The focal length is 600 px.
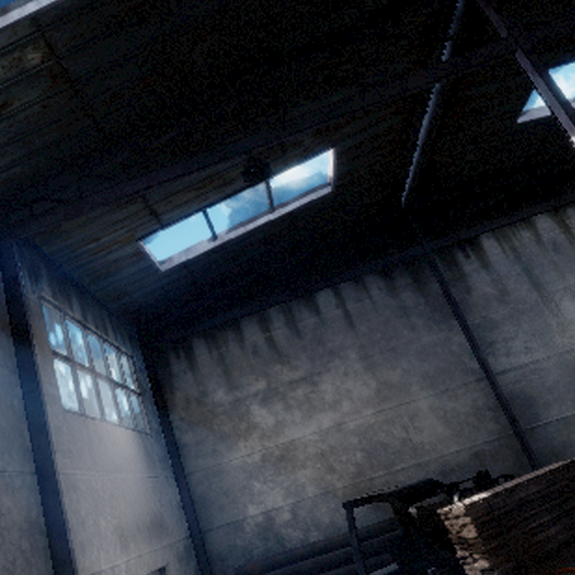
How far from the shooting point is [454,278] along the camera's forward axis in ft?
53.8

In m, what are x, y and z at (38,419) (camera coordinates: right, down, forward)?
(-3.31, 1.74, 7.51)

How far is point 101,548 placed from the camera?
868 centimetres

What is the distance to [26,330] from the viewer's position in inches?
310

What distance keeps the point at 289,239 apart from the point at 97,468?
7873 millimetres

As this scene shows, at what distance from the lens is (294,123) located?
8641 millimetres

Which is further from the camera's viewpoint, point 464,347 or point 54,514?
point 464,347

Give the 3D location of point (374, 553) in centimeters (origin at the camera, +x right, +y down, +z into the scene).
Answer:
(160, 533, 1296)

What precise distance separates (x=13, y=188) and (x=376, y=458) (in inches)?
419

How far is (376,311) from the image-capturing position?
1619cm

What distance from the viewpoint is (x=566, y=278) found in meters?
16.3

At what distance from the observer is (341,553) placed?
42.6 ft

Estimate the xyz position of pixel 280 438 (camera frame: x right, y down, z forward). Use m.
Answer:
(-0.33, 3.70, 15.32)

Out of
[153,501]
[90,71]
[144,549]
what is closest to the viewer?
[90,71]

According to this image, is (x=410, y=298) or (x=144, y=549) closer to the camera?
(x=144, y=549)

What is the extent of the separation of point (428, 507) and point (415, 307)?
489 cm

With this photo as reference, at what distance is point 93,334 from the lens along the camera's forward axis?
12.1 m

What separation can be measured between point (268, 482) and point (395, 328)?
5.00 meters

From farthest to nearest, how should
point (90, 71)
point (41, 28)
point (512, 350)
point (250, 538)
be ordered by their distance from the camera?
point (512, 350) → point (250, 538) → point (90, 71) → point (41, 28)

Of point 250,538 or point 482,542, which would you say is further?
point 250,538

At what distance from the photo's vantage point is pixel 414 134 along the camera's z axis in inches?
527

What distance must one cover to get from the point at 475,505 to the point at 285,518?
812cm

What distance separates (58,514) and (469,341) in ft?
37.2
